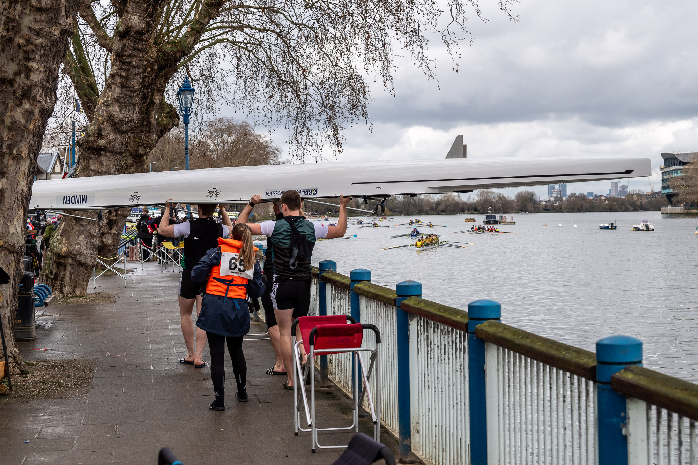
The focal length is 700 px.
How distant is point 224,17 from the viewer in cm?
1734

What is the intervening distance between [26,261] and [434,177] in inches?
346

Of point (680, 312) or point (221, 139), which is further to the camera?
point (221, 139)

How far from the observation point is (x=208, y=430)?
5883 millimetres

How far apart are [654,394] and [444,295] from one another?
129ft

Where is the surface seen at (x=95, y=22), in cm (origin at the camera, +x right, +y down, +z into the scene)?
(-591, -490, 1634)

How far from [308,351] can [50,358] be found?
15.1 feet

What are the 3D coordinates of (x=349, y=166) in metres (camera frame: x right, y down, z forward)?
(0.01, -0.73, 7.74)

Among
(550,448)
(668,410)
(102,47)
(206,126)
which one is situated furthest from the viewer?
(206,126)

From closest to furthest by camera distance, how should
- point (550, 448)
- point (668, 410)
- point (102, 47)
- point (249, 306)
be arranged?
point (668, 410) < point (550, 448) < point (249, 306) < point (102, 47)

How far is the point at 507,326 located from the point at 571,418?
785 millimetres

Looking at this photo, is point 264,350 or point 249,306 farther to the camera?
point 264,350

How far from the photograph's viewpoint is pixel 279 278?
6852 millimetres

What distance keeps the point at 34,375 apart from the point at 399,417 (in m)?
4.57

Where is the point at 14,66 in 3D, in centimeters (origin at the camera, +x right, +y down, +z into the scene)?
(-333, -165, 697)

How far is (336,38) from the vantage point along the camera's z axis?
1480 cm

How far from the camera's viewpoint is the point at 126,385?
7.62 metres

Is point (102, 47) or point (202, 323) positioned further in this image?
point (102, 47)

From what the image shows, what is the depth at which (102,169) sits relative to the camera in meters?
14.4

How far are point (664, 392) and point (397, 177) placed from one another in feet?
17.7

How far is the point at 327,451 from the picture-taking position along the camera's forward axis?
17.4 feet

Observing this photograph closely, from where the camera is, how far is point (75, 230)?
15898 mm

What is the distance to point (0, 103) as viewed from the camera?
23.1 ft
